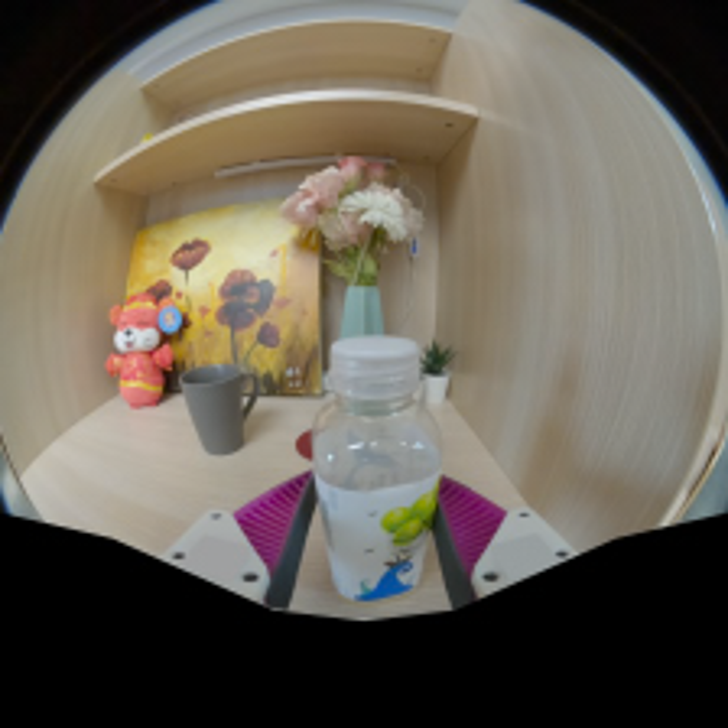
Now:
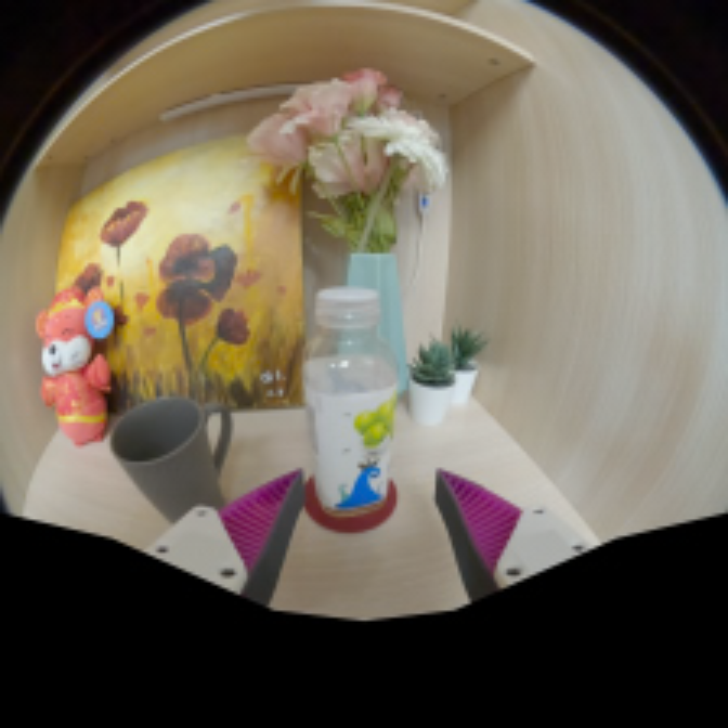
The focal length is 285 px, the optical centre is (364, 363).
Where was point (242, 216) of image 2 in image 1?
[279, 259]
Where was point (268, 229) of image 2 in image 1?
[296, 270]
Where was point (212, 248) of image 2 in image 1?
[258, 280]
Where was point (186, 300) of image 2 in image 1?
[239, 314]
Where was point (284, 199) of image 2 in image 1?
[308, 249]
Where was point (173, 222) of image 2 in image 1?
[230, 259]
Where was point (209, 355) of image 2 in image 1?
[250, 354]
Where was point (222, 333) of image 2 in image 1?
[261, 338]
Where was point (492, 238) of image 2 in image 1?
[457, 273]
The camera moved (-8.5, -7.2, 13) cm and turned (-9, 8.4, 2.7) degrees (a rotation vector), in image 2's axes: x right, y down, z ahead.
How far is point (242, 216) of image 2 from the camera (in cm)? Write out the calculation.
Same point in image 1: (279, 259)
Lens distortion: too large to triangulate
Estimated depth ≈ 30.7 cm
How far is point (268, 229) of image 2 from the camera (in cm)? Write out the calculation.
Same point in image 1: (296, 270)
Lens distortion: too large to triangulate
Estimated depth ≈ 31.8 cm
